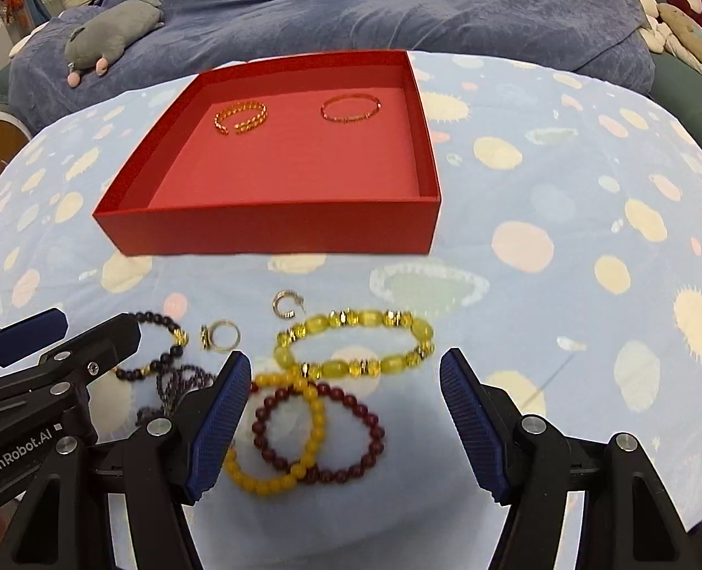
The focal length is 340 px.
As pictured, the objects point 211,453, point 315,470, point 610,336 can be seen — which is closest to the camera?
point 211,453

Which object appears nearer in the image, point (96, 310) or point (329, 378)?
point (329, 378)

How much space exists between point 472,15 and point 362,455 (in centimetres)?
101.0

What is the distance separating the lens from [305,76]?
333 mm

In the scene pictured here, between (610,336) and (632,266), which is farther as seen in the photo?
(632,266)

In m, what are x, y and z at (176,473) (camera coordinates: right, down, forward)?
(-0.038, 0.042, 0.061)

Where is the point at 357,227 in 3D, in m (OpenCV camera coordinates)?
(0.004, -0.034, 0.200)

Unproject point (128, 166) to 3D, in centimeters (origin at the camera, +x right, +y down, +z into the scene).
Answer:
(-18.4, -9.7, 23.2)

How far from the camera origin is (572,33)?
64.2 centimetres

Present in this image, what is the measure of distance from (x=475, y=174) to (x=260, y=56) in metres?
0.76

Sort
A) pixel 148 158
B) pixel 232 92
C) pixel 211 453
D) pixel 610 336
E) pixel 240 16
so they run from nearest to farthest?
pixel 211 453, pixel 610 336, pixel 148 158, pixel 232 92, pixel 240 16

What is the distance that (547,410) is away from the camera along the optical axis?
160 millimetres

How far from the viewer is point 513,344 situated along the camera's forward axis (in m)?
0.18

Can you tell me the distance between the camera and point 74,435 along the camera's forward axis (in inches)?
2.77

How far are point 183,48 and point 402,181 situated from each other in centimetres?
90.3

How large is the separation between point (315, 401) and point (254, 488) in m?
0.06

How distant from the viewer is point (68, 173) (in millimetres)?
330

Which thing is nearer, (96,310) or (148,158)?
(96,310)

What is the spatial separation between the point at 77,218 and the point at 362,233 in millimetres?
304

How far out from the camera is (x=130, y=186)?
0.24 metres

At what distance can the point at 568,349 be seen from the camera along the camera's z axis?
0.581ft

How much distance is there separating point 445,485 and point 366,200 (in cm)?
15.4

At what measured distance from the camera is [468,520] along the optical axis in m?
0.14
